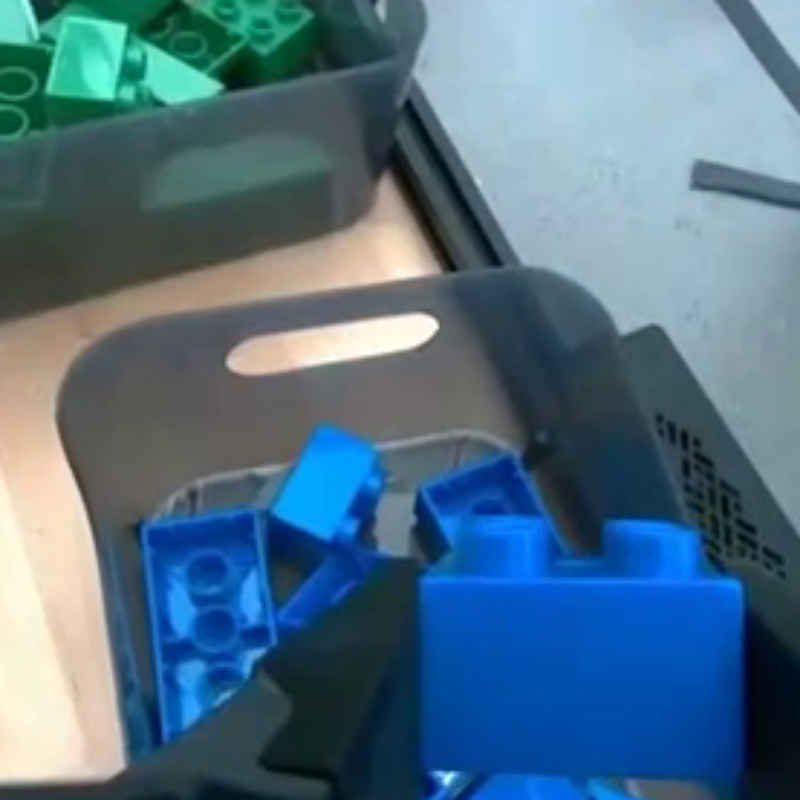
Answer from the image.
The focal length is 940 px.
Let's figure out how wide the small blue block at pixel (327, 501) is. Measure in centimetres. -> ~2.6cm
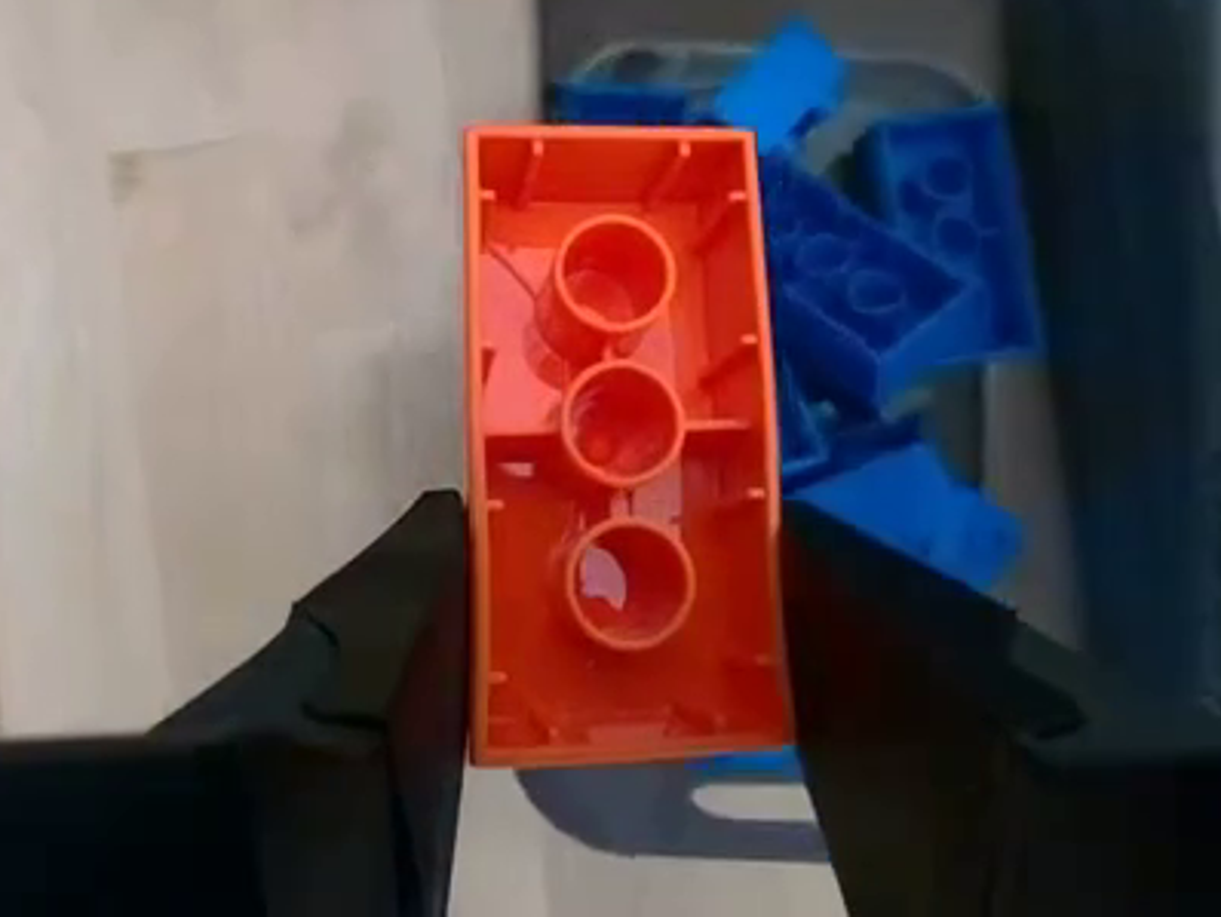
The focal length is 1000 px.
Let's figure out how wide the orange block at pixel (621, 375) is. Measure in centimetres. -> ~3.0cm
